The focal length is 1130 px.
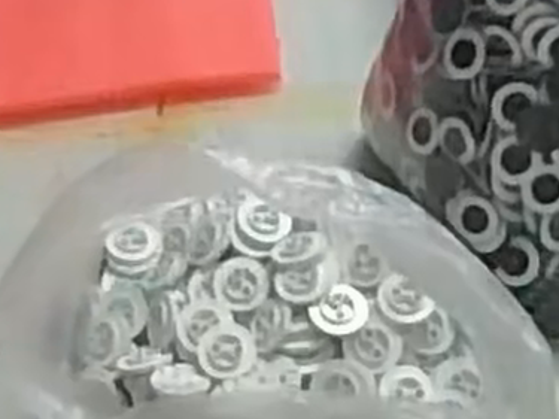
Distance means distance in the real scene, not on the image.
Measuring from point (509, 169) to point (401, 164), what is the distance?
78mm

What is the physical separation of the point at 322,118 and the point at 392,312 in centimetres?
30.8

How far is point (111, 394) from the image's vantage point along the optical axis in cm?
52.4

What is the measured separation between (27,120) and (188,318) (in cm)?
38.5

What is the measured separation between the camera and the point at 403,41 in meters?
0.662

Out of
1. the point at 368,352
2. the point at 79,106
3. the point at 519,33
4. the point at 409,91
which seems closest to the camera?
the point at 368,352

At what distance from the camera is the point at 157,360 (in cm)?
51.7

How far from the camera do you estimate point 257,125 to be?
2.647 ft

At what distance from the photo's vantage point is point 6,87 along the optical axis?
0.893 metres

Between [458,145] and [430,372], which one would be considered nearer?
[430,372]

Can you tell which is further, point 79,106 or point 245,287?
point 79,106

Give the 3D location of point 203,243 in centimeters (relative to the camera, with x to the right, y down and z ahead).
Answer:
(-3.6, 1.6, 54.3)

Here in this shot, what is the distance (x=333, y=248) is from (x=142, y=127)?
335mm

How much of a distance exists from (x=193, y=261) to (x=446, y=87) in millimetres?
183

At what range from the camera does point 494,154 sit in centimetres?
61.4

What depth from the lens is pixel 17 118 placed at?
86.5 cm

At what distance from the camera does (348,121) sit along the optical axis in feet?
2.600

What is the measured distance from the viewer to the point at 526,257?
0.622 m

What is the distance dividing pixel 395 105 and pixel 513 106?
0.304 ft

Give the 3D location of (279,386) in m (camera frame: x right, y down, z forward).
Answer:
(0.000, 0.080, 0.507)

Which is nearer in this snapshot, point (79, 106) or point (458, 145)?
point (458, 145)

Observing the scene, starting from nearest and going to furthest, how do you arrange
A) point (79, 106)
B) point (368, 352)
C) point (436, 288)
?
1. point (436, 288)
2. point (368, 352)
3. point (79, 106)

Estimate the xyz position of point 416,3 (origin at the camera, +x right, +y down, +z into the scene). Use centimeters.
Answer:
(7.8, -11.7, 64.6)
